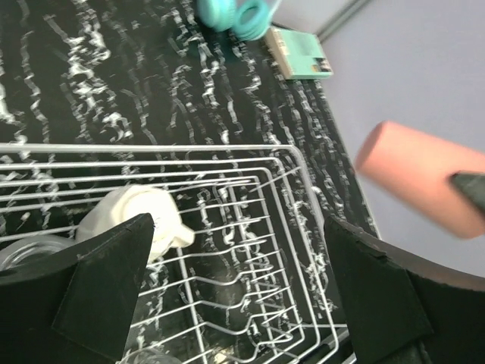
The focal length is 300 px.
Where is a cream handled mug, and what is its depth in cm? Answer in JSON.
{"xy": [129, 201], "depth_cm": 25.2}
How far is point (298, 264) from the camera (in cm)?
52.7
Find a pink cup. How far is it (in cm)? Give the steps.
Location: (411, 163)
Endpoints: (412, 206), (453, 142)
Size in pixels = sqrt((453 - 412)^2 + (206 - 142)^2) = 76 px
Physical size ≈ 7.3 cm
Depth = focal length * physical size / size in pixels = 300 * 7.3 / 76 = 28.8 cm
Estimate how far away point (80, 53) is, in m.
0.425
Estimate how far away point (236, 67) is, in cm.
62.7
